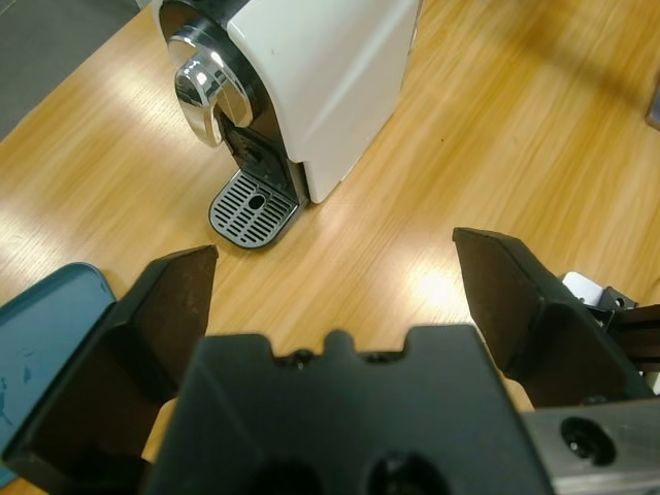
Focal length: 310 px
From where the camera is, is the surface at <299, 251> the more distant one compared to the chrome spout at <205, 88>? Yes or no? yes
